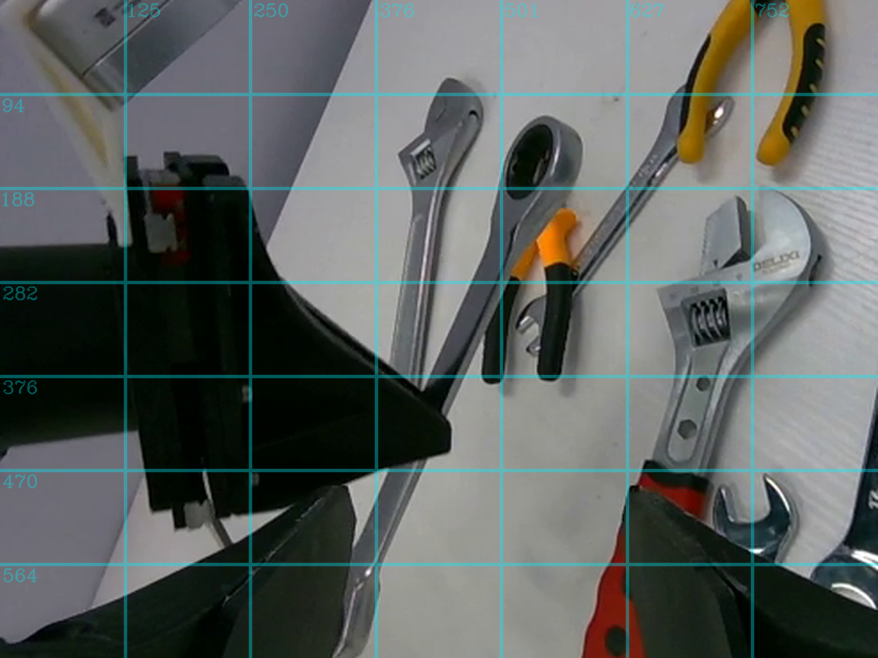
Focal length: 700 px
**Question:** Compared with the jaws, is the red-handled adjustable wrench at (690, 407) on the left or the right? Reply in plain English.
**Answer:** Looks like right.

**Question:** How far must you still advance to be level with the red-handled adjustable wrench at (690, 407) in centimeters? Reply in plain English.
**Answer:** The red-handled adjustable wrench at (690, 407) is 11.4 centimetres ahead.

